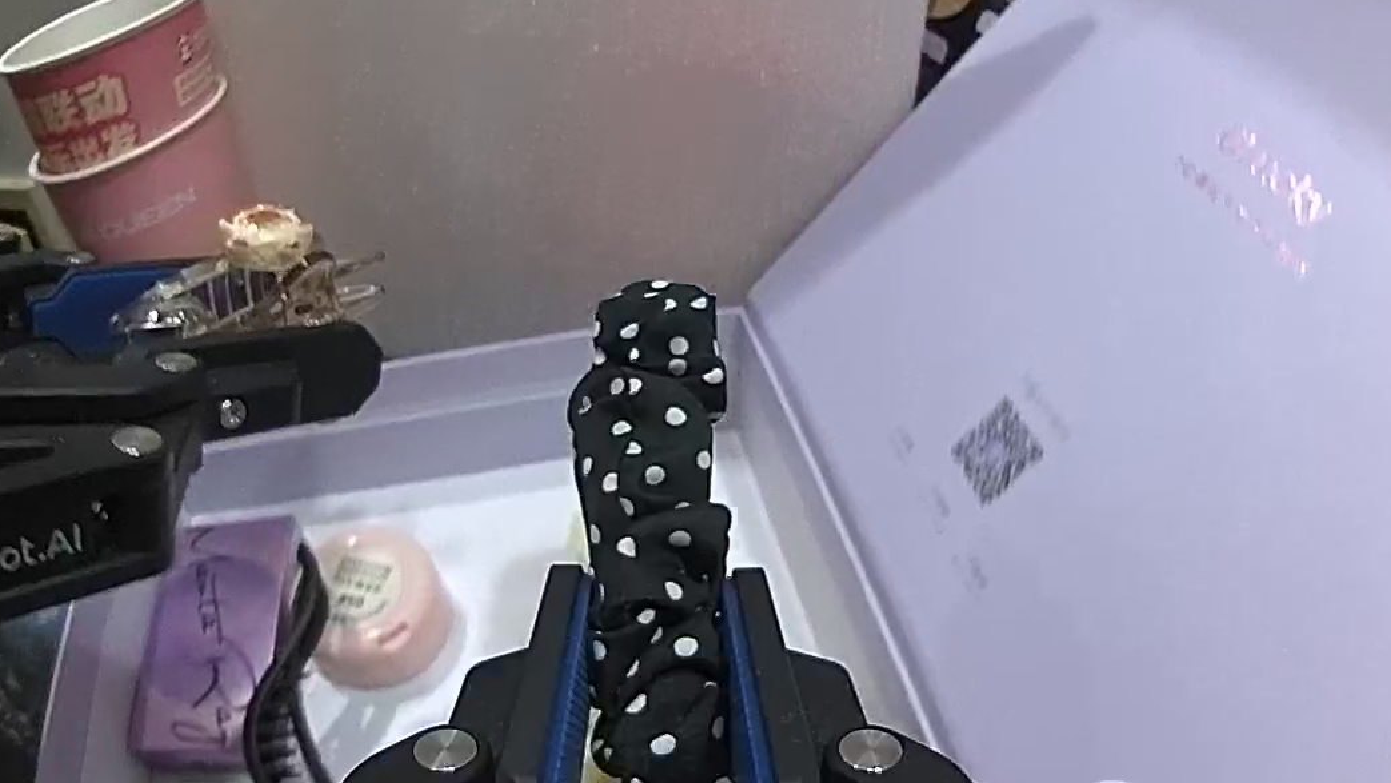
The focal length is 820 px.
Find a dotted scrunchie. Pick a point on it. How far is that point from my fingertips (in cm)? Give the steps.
Where the fingertips would meet: pixel (665, 598), depth: about 12.9 cm
Dotted scrunchie: pixel (647, 403), depth: about 12.9 cm
Forward = object depth - fingertip depth = 12.9 - 12.9 = 0.0 cm
Right of the fingertips: about -0.3 cm
Down from the fingertips: about -3.2 cm
Straight-line distance = sqrt(forward^2 + right^2 + down^2) = sqrt(0.0^2 + (-0.3)^2 + (-3.2)^2) = 3.2 cm
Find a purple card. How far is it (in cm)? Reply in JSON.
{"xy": [218, 602], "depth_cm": 23.4}
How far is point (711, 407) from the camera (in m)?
0.136
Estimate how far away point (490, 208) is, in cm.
28.6
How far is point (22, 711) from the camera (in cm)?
21.6
